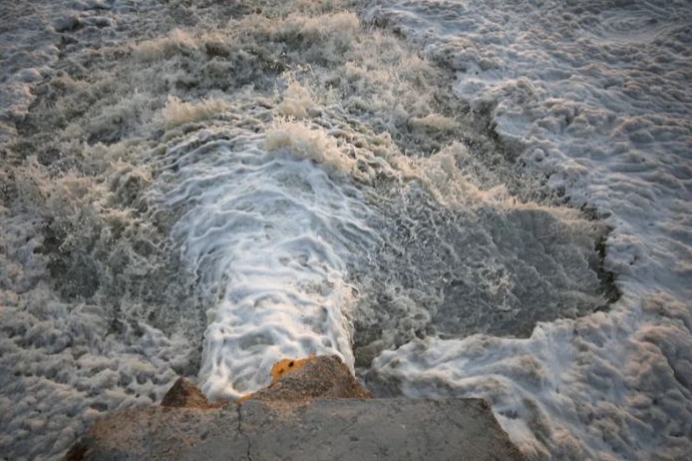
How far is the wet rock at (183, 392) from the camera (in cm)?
245.7
